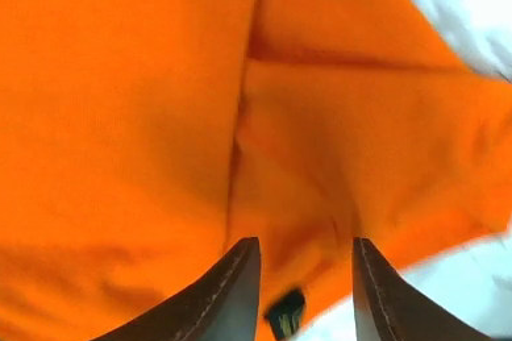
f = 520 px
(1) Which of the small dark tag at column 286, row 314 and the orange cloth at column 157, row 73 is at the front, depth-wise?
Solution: the orange cloth
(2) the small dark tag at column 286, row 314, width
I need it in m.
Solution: 0.015 meters
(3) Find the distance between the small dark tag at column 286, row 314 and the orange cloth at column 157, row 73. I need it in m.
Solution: 0.092 meters
